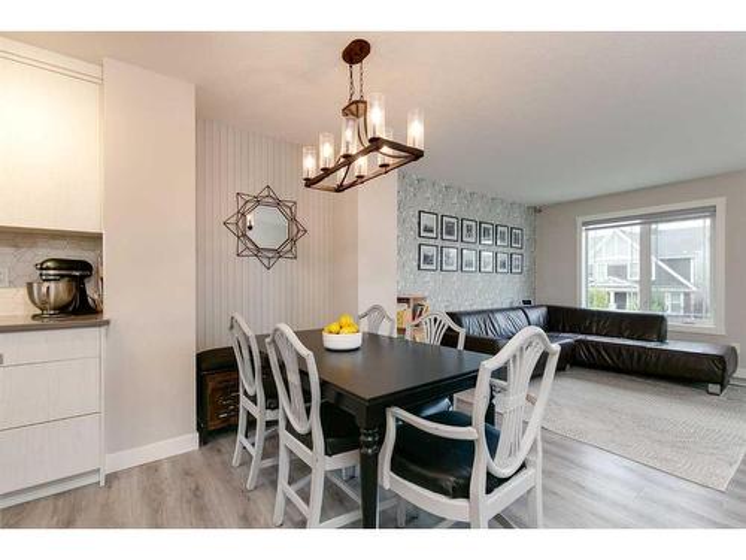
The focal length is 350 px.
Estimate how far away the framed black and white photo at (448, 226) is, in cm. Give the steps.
Endpoints: (449, 215), (449, 241)
Real span ≈ 34.6 cm
Apparent span = 241 − 215 = 26 px
Distance = focal length × real span ÷ apparent span = 350 × 34.6 ÷ 26 = 465.8 cm
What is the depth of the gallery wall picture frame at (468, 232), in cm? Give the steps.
Endpoints: (469, 219), (469, 243)
Real span ≈ 34.2 cm
Apparent span = 243 − 219 = 24 px
Distance = focal length × real span ÷ apparent span = 350 × 34.2 ÷ 24 = 498.8 cm
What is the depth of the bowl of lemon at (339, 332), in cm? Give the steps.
Endpoints: (321, 333), (362, 333)
Real span ≈ 23.1 cm
Apparent span = 362 − 321 = 41 px
Distance = focal length × real span ÷ apparent span = 350 × 23.1 ÷ 41 = 197.2 cm
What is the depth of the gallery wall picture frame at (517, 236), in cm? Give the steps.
Endpoints: (517, 227), (516, 249)
Real span ≈ 35.1 cm
Apparent span = √((517 − 516)² + (249 − 227)²) = 22 px
Distance = focal length × real span ÷ apparent span = 350 × 35.1 ÷ 22 = 558.4 cm
